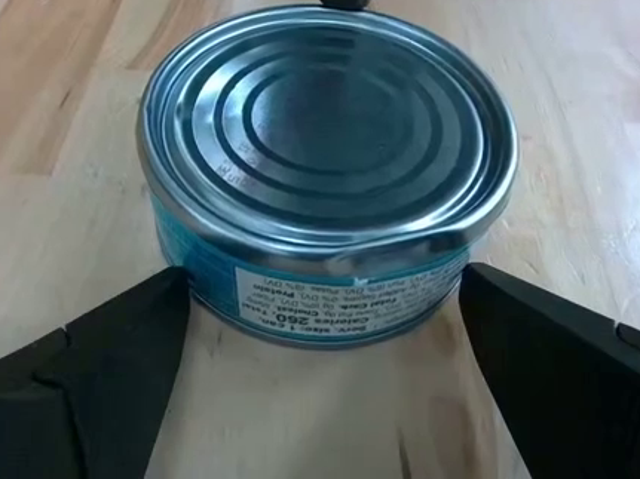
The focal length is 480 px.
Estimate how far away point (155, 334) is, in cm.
8.6
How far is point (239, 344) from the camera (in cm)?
11.1
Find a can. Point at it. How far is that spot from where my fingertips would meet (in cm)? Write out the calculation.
Where the fingertips would meet: at (336, 290), depth: about 10.9 cm
Can: at (327, 132), depth: about 10.4 cm
Forward = object depth - fingertip depth = 10.4 - 10.9 = -0.5 cm
Right of the fingertips: about -0.2 cm
Down from the fingertips: about -3.5 cm
Total distance = sqrt(forward^2 + right^2 + down^2) = sqrt((-0.5)^2 + (-0.2)^2 + (-3.5)^2) = 3.5 cm
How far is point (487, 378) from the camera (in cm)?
9.5
